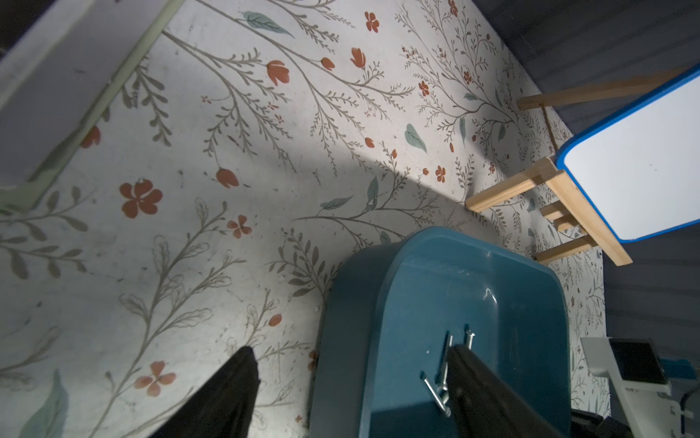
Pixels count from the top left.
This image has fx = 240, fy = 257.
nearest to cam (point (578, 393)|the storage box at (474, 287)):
The storage box at (474, 287)
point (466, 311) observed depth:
0.238m
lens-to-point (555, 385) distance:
0.222m
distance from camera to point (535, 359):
0.237m
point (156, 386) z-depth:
0.112m
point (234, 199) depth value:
0.136m
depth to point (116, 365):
0.105m
